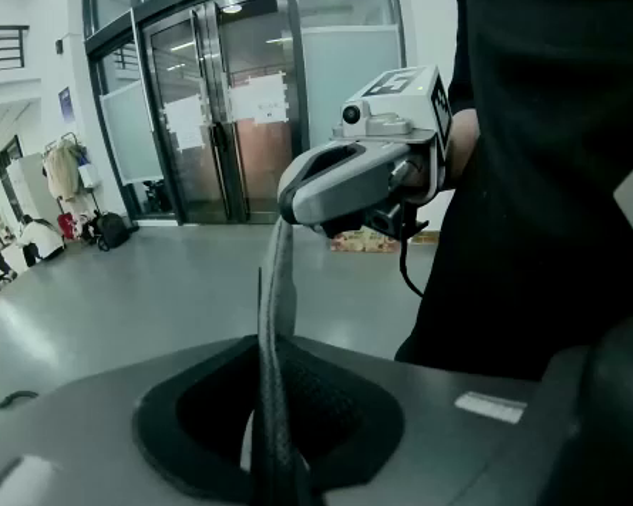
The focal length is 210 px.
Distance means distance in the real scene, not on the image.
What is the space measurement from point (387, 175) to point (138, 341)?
5.241 feet

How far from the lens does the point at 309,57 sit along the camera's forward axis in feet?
4.67

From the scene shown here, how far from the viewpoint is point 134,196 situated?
86.55 inches

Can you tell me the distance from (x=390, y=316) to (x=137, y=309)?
1.80 m

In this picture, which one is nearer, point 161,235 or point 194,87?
point 194,87

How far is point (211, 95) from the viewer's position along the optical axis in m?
1.54

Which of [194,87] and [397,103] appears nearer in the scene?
[397,103]

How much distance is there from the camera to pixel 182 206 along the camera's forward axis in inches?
87.59

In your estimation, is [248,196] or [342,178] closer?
[342,178]

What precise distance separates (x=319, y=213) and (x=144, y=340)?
5.041 feet

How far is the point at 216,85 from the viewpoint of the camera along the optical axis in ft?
4.90

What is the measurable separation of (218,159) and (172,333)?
1.69 metres

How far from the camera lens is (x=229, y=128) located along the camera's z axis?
174.1 cm

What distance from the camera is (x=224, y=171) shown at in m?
1.99

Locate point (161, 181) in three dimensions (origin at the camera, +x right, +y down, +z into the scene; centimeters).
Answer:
(-186.4, -87.8, 208.1)

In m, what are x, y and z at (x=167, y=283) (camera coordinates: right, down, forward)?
(-1.212, 0.280, 1.490)

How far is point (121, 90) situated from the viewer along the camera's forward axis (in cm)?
137.8

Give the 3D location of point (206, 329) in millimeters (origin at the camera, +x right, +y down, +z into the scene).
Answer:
(-670, 501, 1209)

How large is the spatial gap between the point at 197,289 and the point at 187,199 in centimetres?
132.5

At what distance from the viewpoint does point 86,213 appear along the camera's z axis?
5.869 feet

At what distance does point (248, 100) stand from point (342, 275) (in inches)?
68.71
